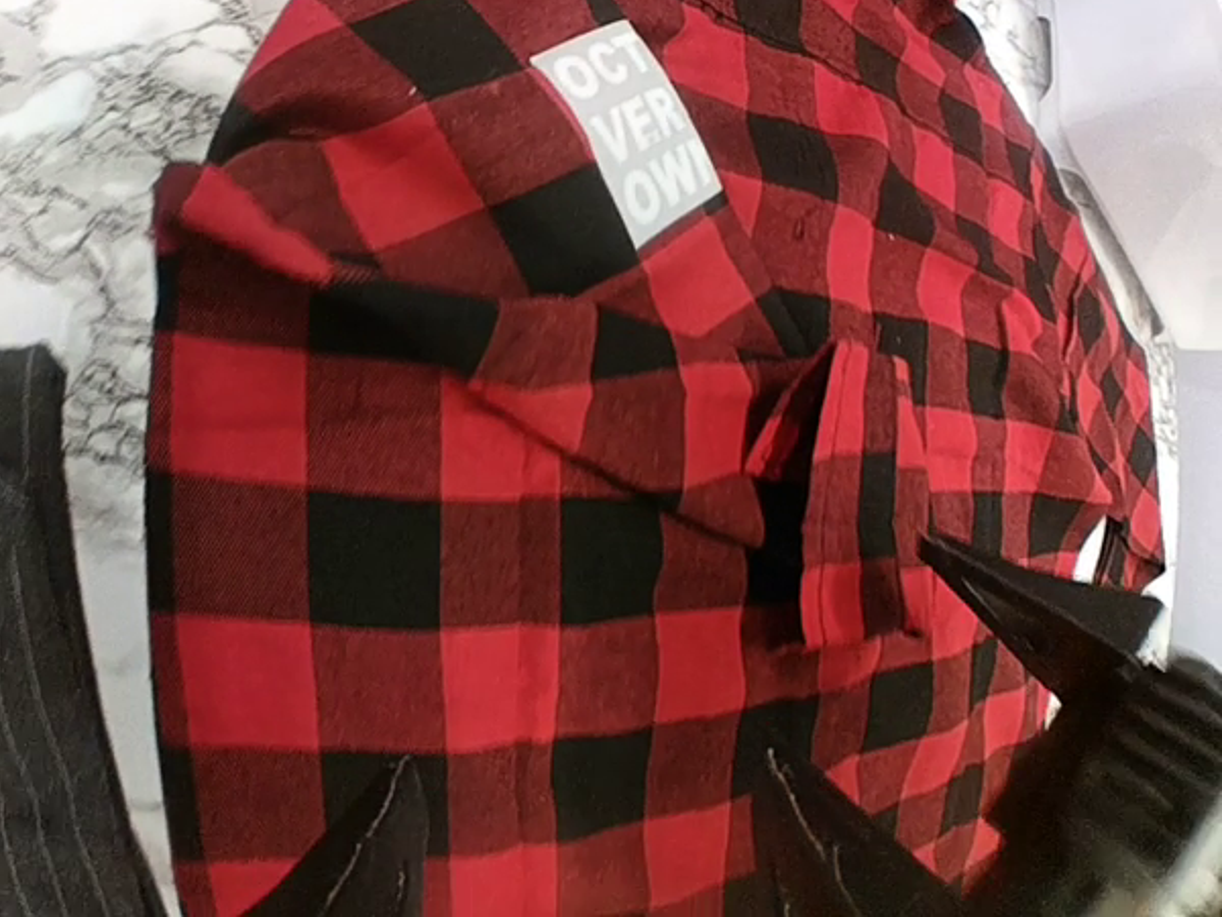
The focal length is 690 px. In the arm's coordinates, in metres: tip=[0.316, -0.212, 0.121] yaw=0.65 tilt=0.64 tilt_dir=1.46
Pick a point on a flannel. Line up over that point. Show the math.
Flannel: pixel (540, 508)
Going straight down, the gripper lands at: (416, 632)
Gap right in the image ≈ 0.038 m
Gap up in the image ≈ 0.035 m
Image right, in the arm's axes = (cos(yaw), sin(yaw)) = (cos(0.65), sin(0.65)) = (0.796, 0.605)
Image up, in the arm's axes = (-sin(yaw), cos(yaw)) = (-0.605, 0.796)
Move = gap right · image right + gap up · image up = 0.038 · (0.796, 0.605) + 0.035 · (-0.605, 0.796) = (0.009, 0.051) m
Goal = tip + move = (0.316, -0.212) + (0.009, 0.051) = (0.325, -0.161) m
Length of the move = √(0.009² + 0.051²) = 0.052 m
Lined up already (within 0.02 m)? 0.052 ≥ 0.02, so no
